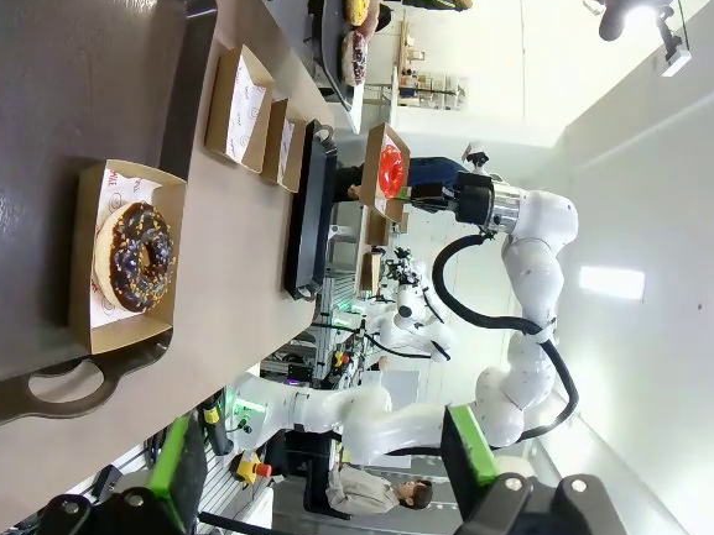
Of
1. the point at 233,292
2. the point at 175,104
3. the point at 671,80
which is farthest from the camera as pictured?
the point at 671,80

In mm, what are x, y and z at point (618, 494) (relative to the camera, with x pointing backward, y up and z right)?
(-2245, -1419, 1668)

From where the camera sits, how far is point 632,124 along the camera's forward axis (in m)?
2.847

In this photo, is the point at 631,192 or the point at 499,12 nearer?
the point at 631,192

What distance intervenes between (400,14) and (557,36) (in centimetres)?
175.2

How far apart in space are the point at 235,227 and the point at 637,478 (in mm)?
2708

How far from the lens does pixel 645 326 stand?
2504 mm

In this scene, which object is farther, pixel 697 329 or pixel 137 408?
pixel 697 329

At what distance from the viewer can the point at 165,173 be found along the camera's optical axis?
37.3 cm

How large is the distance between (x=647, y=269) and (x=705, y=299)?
2.285 feet

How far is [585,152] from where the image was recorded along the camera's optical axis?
12.200 ft

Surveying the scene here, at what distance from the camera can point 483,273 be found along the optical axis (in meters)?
4.641

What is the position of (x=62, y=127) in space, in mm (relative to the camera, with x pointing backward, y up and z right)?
(-269, 104, -214)

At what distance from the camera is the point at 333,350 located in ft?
9.421

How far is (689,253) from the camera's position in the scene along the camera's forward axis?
83.05 inches

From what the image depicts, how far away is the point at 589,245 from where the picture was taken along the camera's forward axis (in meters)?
3.544

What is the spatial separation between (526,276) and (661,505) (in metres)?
2.138
